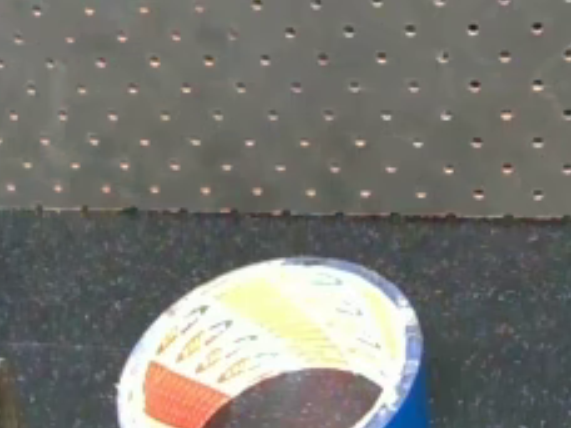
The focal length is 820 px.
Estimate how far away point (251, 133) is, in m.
0.37
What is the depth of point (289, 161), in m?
0.37
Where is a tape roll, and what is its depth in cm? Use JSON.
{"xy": [269, 391], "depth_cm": 29.0}
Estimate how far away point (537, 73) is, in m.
0.34
